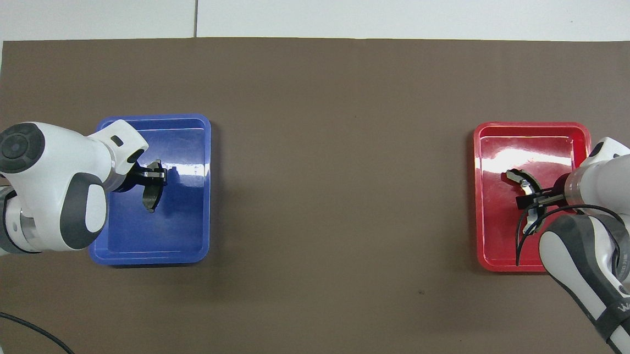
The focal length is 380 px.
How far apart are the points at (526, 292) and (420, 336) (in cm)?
25.6
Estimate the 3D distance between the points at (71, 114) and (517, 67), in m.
1.05
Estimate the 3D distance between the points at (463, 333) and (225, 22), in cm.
91.0
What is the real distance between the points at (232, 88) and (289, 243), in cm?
39.0
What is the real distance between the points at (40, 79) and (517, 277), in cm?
120.2
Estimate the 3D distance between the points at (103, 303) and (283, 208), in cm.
44.5
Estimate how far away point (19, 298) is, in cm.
83.6
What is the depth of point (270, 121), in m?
0.88
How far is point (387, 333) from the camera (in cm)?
81.9
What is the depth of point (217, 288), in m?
0.84
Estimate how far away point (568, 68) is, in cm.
88.8
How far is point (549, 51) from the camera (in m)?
0.89
